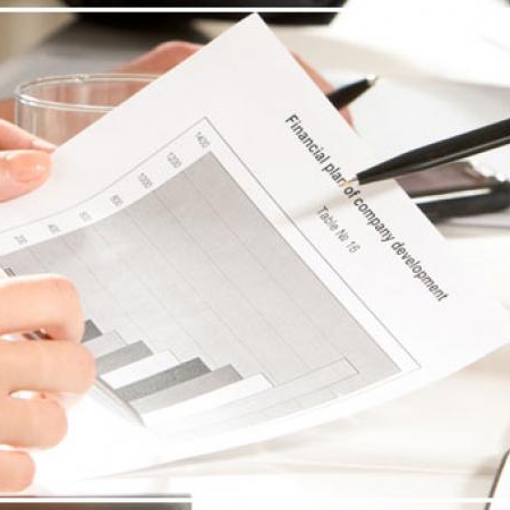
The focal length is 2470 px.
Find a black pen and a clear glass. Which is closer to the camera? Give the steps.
Black pen: pixel (500, 134), depth ≈ 102.4 cm
Clear glass: pixel (71, 102), depth ≈ 116.8 cm
Depths: 102.4 < 116.8
Answer: black pen
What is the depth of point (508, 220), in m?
1.342
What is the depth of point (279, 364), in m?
0.989
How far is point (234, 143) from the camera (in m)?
1.006
